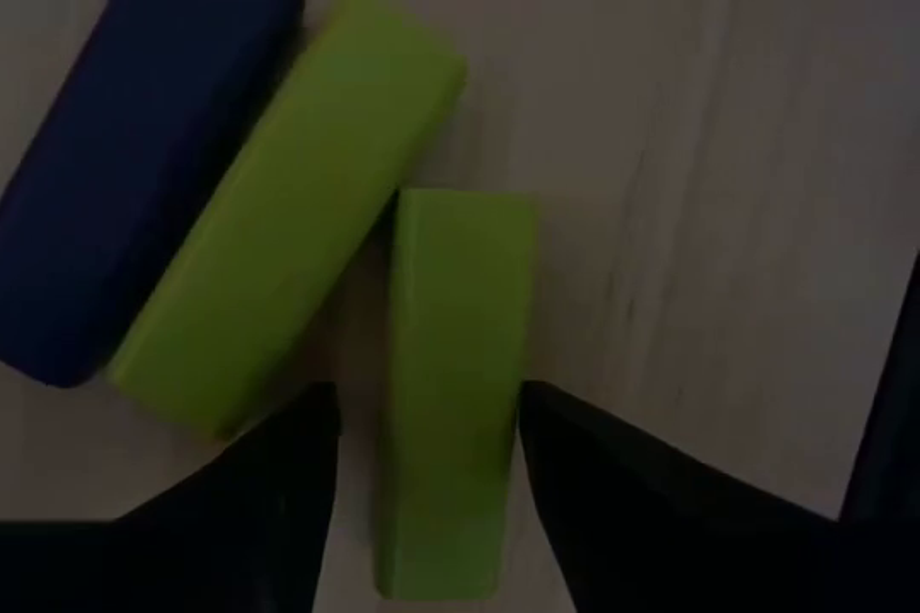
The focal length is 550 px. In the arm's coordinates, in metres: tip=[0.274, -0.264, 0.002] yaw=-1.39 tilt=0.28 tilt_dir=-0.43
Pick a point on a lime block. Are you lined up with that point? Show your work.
Lime block: pixel (455, 375)
Going straight down, the gripper lands at: (429, 407)
Offset right in the picture ~ 0.001 m
Offset up in the picture ~ 0.010 m
Picture right, in the arm's axes = (cos(yaw), sin(yaw)) = (cos(-1.39), sin(-1.39)) = (0.180, -0.984)
Picture up, in the arm's axes = (-sin(yaw), cos(yaw)) = (0.984, 0.180)
Move = offset right * picture right + offset up * picture up = 0.001 * (0.180, -0.984) + 0.010 * (0.984, 0.180) = (0.010, 0.001) m
Target = tip + move = (0.274, -0.264) + (0.010, 0.001) = (0.284, -0.263) m
Distance to move = sqrt(0.010**2 + 0.001**2) = 0.010 m
Lined up (within 0.02 m)? 0.010 < 0.02, so yes
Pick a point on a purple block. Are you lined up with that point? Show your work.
Purple block: pixel (111, 177)
Going straight down, the gripper lands at: (429, 407)
Offset right in the picture ~ -0.053 m
Offset up in the picture ~ 0.043 m
Picture right, in the arm's axes = (cos(yaw), sin(yaw)) = (cos(-1.39), sin(-1.39)) = (0.180, -0.984)
Picture up, in the arm's axes = (-sin(yaw), cos(yaw)) = (0.984, 0.180)
Move = offset right * picture right + offset up * picture up = -0.053 * (0.180, -0.984) + 0.043 * (0.984, 0.180) = (0.033, 0.060) m
Target = tip + move = (0.274, -0.264) + (0.033, 0.060) = (0.307, -0.204) m
Distance to move = sqrt(0.033**2 + 0.060**2) = 0.068 m
Lined up (within 0.02 m)? 0.068 >= 0.02, so no
